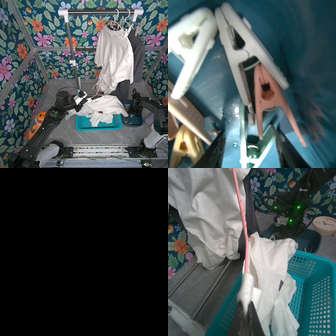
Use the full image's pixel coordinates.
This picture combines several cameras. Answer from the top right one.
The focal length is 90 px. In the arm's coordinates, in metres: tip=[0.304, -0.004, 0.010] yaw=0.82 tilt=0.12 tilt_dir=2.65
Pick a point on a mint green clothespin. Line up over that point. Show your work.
Mint green clothespin: pixel (256, 148)
Going straight down, the gripper lands at: (248, 135)
Gap right in the image ~ 0.008 m
Gap up in the image ~ -0.007 m
Image right, in the arm's axes = (cos(yaw), sin(yaw)) = (cos(0.82), sin(0.82)) = (0.682, 0.731)
Image up, in the arm's axes = (-sin(yaw), cos(yaw)) = (-0.731, 0.682)
Move = gap right * image right + gap up * image up = 0.008 * (0.682, 0.731) + (-0.007) * (-0.731, 0.682) = (0.011, 0.001) m
New position = tip + move = (0.304, -0.004) + (0.011, 0.001) = (0.315, -0.003) m
Length of the move = sqrt(0.011**2 + 0.001**2) = 0.011 m
Lined up before moving (within 0.02 m)? 0.011 < 0.02, so yes
